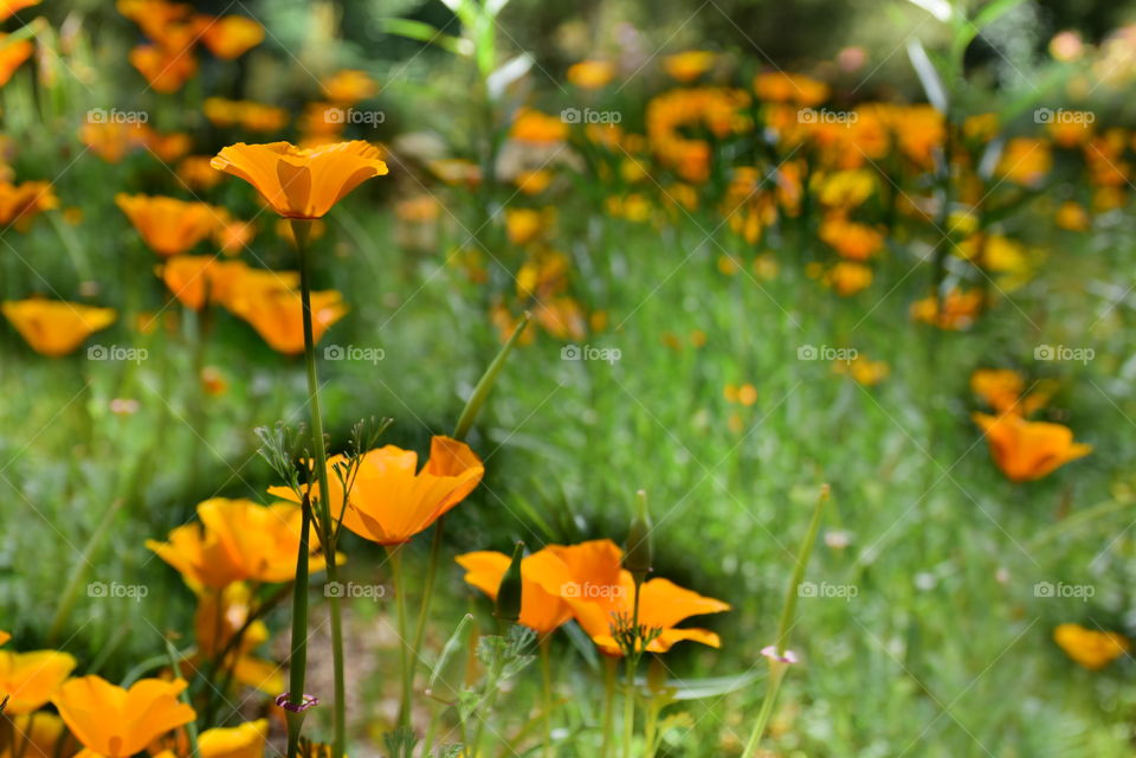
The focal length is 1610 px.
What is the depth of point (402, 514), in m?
0.462
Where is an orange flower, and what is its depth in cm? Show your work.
Pixel: (401, 489)
Opposite edges: (271, 494), (484, 468)
Apparent size = sqrt((484 - 271)^2 + (494 - 468)^2) = 215 px
Physical size: about 6.2 cm
Distance from the camera = focal length * physical size / apparent size = 1610 * 6.2 / 215 = 46.4 cm
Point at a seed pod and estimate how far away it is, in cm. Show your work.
Pixel: (639, 540)
Opposite edges: (637, 582), (643, 490)
Apparent size = sqrt((643 - 637)^2 + (582 - 490)^2) = 92 px
Physical size: about 2.8 cm
Distance from the camera = focal length * physical size / apparent size = 1610 * 2.8 / 92 = 49.0 cm
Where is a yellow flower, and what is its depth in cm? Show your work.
Pixel: (302, 173)
Opposite edges: (213, 167), (383, 174)
Apparent size = sqrt((383 - 213)^2 + (174 - 167)^2) = 170 px
Physical size: about 4.8 cm
Distance from the camera = focal length * physical size / apparent size = 1610 * 4.8 / 170 = 45.5 cm
